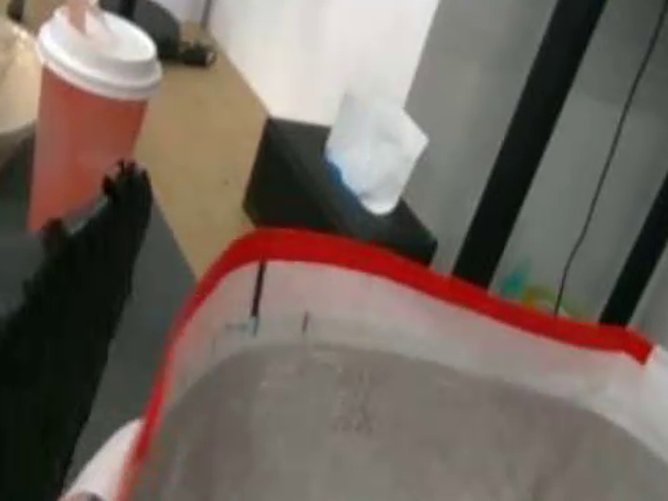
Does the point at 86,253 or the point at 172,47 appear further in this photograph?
the point at 172,47

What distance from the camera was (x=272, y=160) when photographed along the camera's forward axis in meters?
0.778

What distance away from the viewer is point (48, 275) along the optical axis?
9.2cm

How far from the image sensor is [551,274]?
1171mm

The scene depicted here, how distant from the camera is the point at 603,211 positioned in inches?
46.35

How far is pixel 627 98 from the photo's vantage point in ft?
3.493

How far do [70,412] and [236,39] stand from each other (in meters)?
1.113

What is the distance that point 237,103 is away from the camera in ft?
3.447

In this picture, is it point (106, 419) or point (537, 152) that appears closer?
point (106, 419)

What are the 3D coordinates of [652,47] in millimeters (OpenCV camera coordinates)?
(514, -246, 1036)

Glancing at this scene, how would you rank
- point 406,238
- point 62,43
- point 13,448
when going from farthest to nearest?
point 406,238 → point 62,43 → point 13,448

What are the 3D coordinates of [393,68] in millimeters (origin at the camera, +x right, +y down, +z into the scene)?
(77, -178, 854)

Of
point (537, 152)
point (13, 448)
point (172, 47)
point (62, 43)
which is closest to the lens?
point (13, 448)

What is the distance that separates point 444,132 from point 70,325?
83.3 cm

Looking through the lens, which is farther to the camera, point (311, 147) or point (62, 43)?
point (311, 147)

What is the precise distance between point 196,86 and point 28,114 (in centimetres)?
36.3

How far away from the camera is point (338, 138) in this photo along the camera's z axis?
30.71 inches

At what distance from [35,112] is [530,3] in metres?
0.608

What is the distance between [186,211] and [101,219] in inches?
27.15

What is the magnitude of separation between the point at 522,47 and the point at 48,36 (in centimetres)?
62.4

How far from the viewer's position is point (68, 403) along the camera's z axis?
0.098 meters

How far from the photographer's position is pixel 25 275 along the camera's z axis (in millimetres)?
91

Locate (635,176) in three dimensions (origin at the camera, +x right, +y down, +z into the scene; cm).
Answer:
(54.8, -10.0, 117.8)
